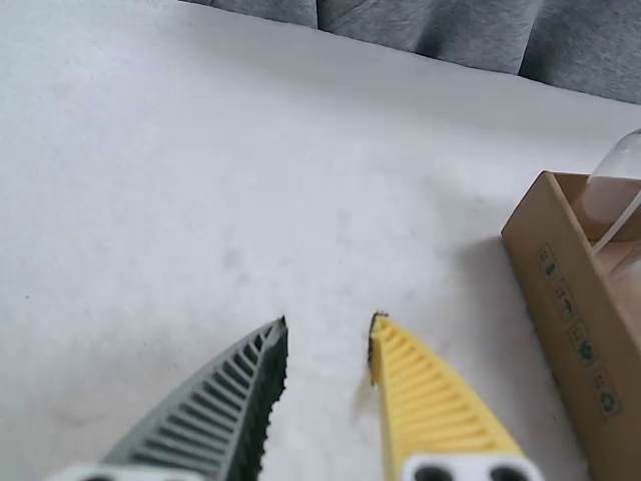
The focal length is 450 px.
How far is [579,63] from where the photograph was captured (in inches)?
16.77

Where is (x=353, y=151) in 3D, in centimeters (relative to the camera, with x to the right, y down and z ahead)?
(2.6, -5.9, 30.4)

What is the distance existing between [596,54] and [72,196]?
0.453 m

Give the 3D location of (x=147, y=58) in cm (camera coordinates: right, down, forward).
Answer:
(-11.6, -12.7, 31.9)

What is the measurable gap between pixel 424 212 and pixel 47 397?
0.702 feet

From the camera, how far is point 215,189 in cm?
25.6

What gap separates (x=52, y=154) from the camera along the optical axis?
24.6 cm

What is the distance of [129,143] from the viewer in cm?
26.4

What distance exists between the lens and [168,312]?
0.207 meters

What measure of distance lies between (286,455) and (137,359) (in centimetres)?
7.4

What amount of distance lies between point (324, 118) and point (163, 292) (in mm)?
173

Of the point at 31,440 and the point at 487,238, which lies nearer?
the point at 31,440

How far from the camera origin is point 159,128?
277mm

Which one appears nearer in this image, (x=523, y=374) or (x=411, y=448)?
(x=411, y=448)

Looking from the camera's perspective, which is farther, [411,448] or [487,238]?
[487,238]

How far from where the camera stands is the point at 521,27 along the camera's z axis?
42.0cm

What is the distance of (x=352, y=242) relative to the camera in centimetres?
25.4
